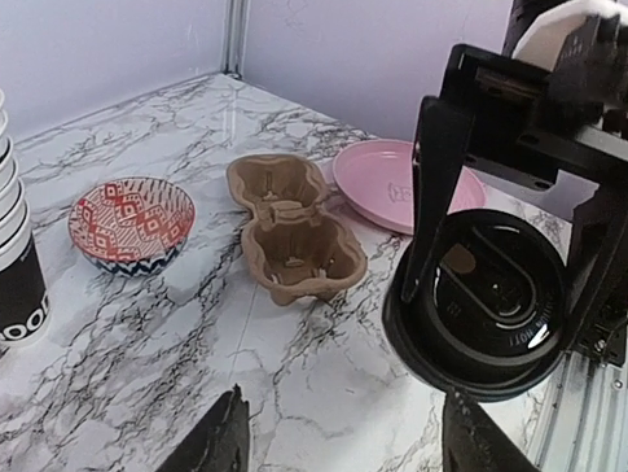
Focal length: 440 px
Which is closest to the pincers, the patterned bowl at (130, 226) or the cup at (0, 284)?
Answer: The cup.
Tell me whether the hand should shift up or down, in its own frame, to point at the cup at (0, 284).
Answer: Down.
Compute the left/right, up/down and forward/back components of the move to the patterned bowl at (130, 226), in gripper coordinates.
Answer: 21.3 cm left, 11.9 cm down, 28.5 cm forward.
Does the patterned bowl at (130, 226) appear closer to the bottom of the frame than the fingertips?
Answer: No.
